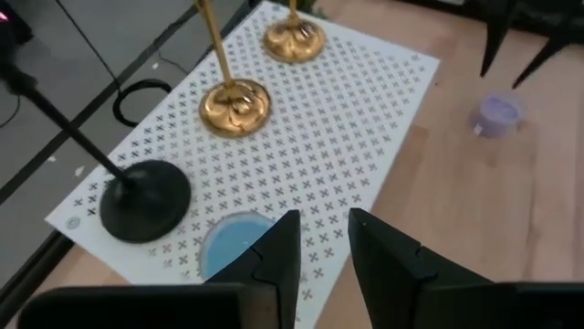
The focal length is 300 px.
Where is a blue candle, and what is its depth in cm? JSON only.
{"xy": [232, 247], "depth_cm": 17.2}
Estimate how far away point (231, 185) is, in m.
0.237
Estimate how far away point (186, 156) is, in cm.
25.1
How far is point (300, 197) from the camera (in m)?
0.230
